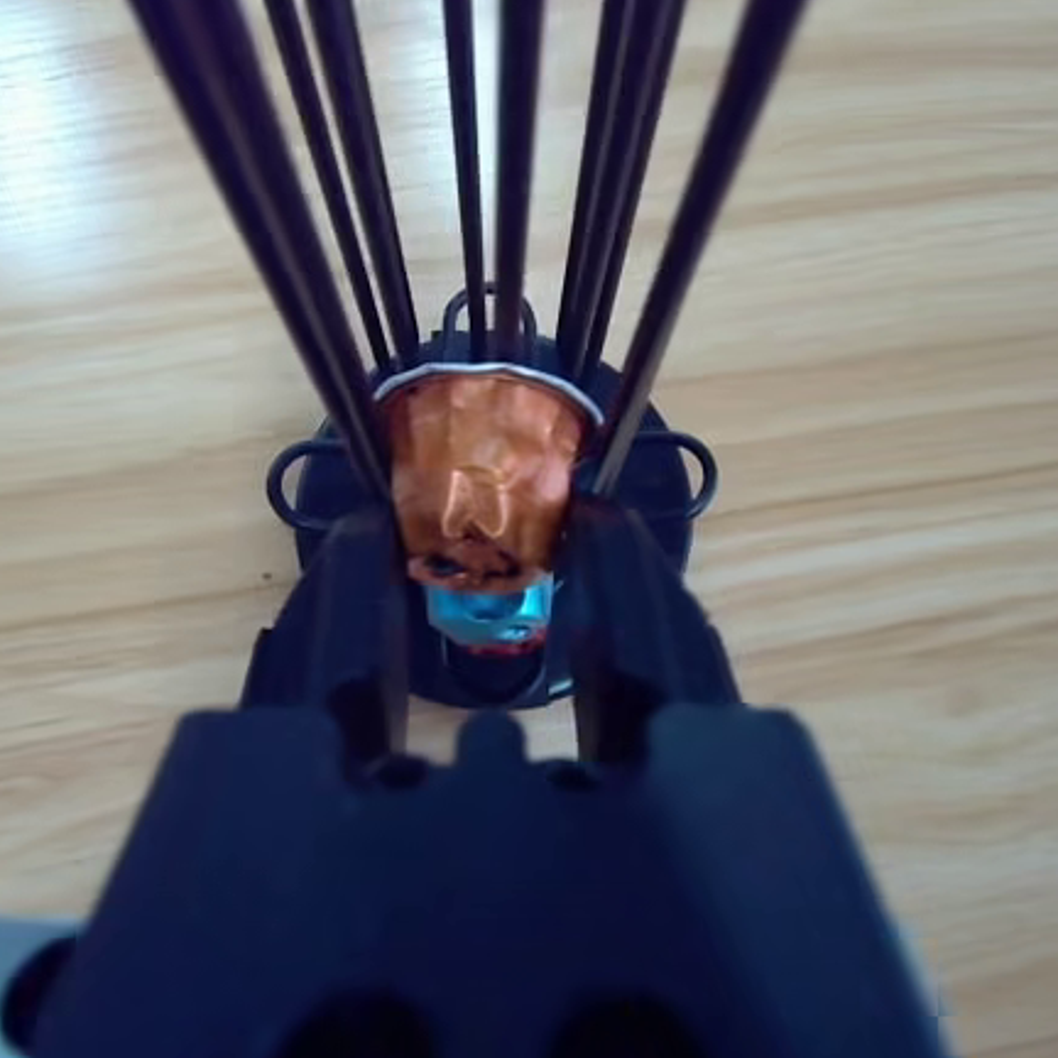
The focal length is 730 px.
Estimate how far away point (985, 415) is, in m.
0.221
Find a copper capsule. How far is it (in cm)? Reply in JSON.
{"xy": [486, 439], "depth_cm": 10.3}
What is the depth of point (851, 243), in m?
0.238
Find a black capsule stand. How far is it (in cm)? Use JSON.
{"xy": [449, 677], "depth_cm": 18.1}
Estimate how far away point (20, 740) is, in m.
0.191
